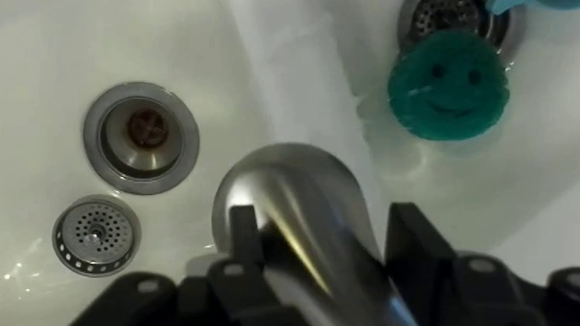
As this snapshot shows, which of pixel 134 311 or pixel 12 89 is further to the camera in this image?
pixel 12 89

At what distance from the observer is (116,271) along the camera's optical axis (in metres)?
0.557

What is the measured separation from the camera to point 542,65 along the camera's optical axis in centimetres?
55.8

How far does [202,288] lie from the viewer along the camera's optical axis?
0.409 ft

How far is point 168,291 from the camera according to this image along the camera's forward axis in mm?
115

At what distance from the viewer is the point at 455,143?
22.33 inches

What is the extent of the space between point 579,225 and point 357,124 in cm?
20.9

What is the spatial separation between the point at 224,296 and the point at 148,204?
0.470 m

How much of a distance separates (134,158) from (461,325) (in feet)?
1.587

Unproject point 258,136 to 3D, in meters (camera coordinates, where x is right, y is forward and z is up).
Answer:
(-0.031, 0.554, 0.026)

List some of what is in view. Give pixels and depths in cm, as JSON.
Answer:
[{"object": "sink", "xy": [309, 62], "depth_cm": 36.6}]

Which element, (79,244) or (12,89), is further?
(79,244)

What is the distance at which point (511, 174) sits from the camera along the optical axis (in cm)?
57.3

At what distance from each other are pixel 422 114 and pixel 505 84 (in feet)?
0.245

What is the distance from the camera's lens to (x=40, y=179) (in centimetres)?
54.3

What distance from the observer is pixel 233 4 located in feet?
1.167

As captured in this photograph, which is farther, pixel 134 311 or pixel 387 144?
pixel 387 144

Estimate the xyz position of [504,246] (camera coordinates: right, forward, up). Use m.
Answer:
(0.169, 0.480, -0.066)
